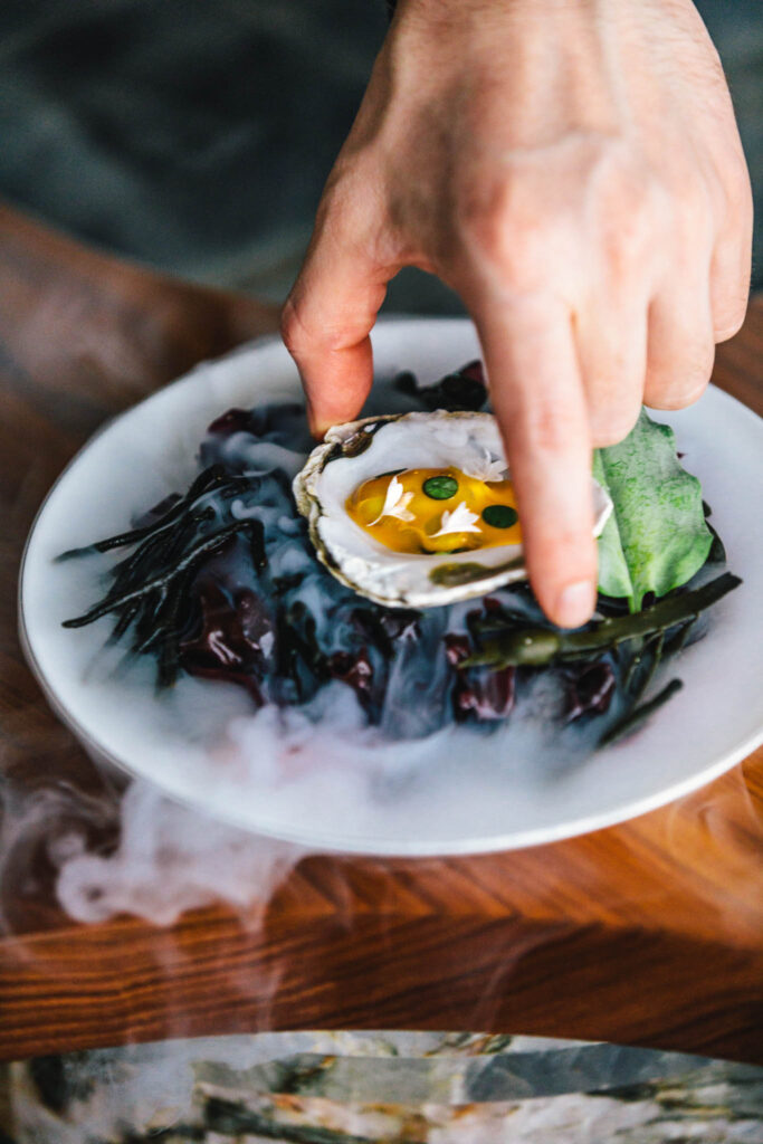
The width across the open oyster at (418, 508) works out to 2.3 in.
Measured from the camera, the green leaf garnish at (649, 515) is 15.9 in away.
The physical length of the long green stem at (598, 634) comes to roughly 3.1 in.
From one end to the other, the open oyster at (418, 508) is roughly 3.6 in.
